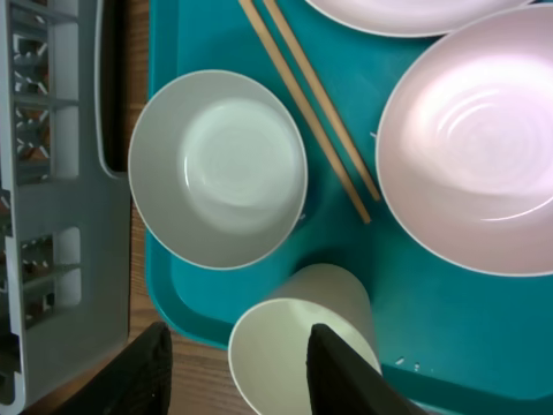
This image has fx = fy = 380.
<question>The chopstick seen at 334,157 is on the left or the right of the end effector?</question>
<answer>right</answer>
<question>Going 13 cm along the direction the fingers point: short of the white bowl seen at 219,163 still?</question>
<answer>Yes</answer>
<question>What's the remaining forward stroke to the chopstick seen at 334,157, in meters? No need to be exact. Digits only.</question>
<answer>0.16</answer>
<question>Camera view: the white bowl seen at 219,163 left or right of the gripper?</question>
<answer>left</answer>
